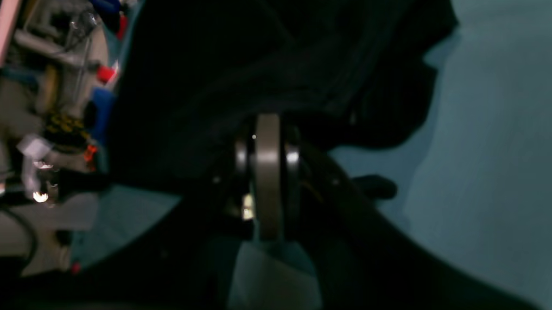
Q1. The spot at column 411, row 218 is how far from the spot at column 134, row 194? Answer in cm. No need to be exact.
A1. Around 44 cm.

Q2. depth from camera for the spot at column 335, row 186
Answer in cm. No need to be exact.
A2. Around 8 cm.

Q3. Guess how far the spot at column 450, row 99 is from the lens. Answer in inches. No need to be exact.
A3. Around 8 in.

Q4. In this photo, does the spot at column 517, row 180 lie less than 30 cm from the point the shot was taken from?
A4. Yes.

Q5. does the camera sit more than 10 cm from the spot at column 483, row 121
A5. Yes.

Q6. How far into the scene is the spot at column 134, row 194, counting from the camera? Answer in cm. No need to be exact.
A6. Around 50 cm.

